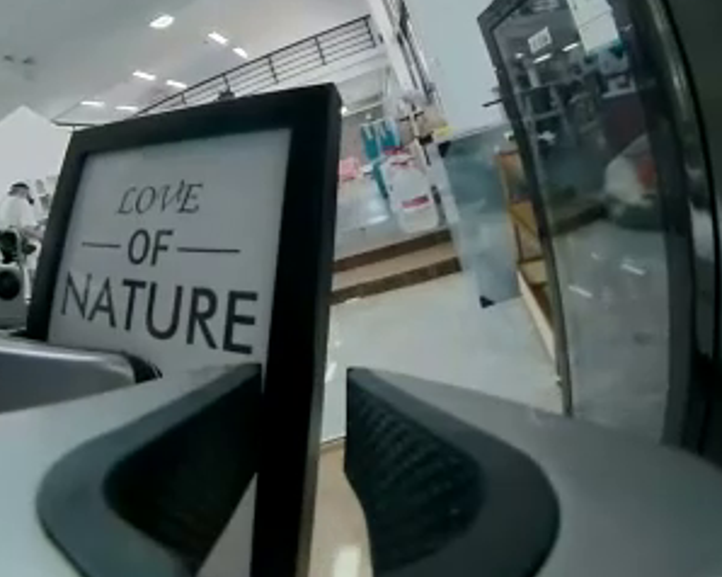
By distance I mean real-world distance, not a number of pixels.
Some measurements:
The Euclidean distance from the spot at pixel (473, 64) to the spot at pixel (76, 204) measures 258 centimeters.
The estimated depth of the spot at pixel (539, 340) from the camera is 141 centimeters.
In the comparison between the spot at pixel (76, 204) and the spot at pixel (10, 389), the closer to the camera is the spot at pixel (10, 389).
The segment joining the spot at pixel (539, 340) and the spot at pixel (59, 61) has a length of 440 centimeters.
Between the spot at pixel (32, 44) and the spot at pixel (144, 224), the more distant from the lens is the spot at pixel (32, 44).
